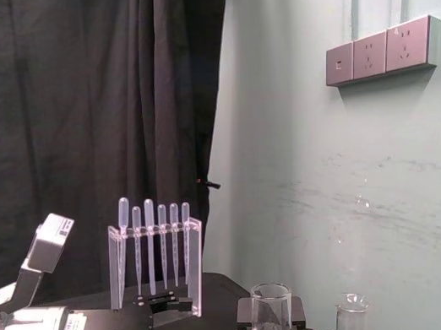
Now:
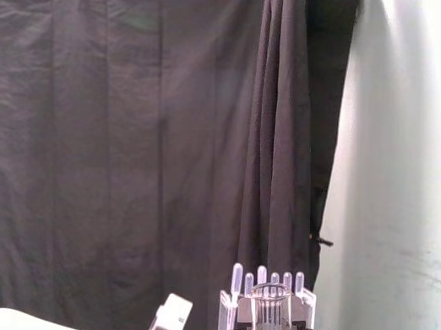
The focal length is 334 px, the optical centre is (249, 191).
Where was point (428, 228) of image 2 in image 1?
[298, 161]
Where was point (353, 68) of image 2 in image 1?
[231, 13]
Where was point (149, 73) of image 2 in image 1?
out of view
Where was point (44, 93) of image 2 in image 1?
out of view
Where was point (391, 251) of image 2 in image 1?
[270, 186]
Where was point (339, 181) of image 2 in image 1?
[223, 127]
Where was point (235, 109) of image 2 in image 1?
[109, 51]
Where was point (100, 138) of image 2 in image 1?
out of view
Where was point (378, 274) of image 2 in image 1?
[261, 208]
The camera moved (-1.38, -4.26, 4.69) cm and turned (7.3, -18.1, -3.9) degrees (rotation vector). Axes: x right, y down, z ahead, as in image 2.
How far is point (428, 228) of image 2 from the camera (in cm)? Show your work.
In image 1: (298, 161)
Lens distortion: small
Corrected for the turn = (298, 161) rotated by (-7.3, 18.1, 3.9) degrees = (416, 211)
Parallax in y = 211 - 228 = -17 px
Pixels from centre = 211 - 191 = 20 px
Depth = (focal length * move down - pixels from centre * move ahead) / parallax = (334 * (-4.26) - 20 * 4.69) / (-17) = (-1422.84 - 93.8) / (-17) = -1516.64 / (-17) = 89.2 cm
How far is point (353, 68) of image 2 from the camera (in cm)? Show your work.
In image 1: (231, 13)
Lens distortion: small
Corrected for the turn = (231, 13) rotated by (-7.3, 18.1, 3.9) degrees = (347, 62)
Parallax in x = 347 - 353 = -6 px, too small to triangulate
Estimated depth ≈ 132.2 cm
